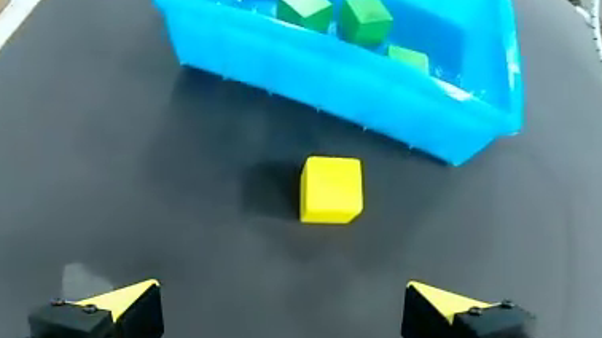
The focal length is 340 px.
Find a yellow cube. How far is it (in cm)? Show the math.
Position in the image: (332, 180)
Endpoints: (301, 189), (362, 189)
Span in pixels = 362 - 301 = 61 px
Real span ≈ 3.3 cm
Distance from the camera = focal length × real span / span in pixels = 340 × 3.3 / 61 = 18.4 cm
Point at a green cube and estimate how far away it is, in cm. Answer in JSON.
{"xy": [303, 7], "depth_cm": 22.1}
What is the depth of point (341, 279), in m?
0.189
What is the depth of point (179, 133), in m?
0.218
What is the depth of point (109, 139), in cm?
21.3
